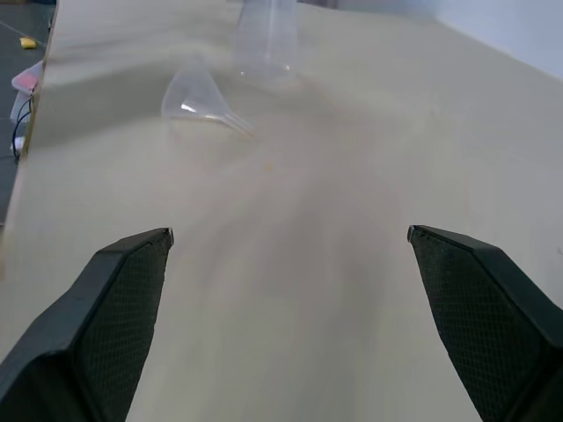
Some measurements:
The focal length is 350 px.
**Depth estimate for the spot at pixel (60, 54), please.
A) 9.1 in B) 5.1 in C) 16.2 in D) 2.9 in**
C)

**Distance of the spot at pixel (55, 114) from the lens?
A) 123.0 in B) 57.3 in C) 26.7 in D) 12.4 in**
D)

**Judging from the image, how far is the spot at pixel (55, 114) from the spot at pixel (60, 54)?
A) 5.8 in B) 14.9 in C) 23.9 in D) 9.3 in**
A)

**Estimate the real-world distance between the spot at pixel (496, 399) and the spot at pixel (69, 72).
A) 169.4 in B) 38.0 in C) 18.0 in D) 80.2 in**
C)

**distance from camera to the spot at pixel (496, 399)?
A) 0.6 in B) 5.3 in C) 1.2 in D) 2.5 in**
D)

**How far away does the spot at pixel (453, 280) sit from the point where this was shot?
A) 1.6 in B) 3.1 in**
B)

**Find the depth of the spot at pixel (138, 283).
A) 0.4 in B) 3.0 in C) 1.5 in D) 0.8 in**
B)

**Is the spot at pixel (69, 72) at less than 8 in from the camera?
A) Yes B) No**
B)

